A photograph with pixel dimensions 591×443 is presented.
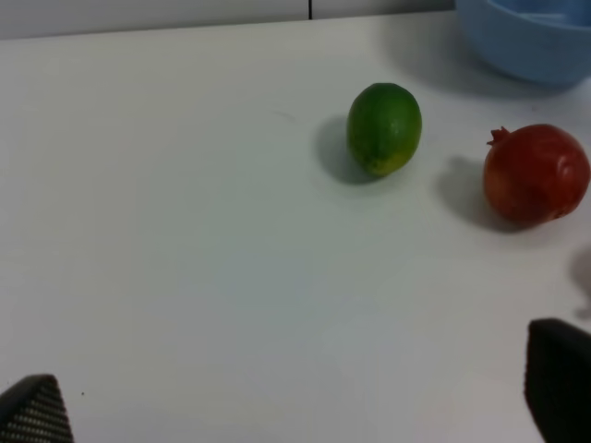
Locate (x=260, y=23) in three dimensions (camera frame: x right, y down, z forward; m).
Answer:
(-0.039, -0.224, 0.649)

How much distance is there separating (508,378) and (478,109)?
0.903 ft

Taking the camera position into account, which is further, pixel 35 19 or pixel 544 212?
pixel 35 19

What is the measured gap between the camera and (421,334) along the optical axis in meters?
0.385

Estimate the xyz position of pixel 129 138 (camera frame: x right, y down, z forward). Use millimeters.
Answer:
(-153, -74, 523)

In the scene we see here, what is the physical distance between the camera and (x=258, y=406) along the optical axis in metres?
0.354

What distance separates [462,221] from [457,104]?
0.150m

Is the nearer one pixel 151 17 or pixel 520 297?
pixel 520 297

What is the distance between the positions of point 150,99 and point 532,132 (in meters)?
0.355

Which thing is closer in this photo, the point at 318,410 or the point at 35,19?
the point at 318,410

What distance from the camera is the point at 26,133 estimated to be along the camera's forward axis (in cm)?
53.0

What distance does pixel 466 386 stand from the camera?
361 mm

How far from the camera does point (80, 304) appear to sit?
1.334ft

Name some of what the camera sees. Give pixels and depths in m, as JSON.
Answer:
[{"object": "pomegranate", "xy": [535, 174], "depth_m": 0.395}]

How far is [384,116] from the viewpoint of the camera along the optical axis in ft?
1.433

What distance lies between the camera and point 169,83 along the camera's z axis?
578 millimetres

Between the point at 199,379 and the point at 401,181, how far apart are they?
0.769 ft

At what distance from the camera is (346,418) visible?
34.8cm
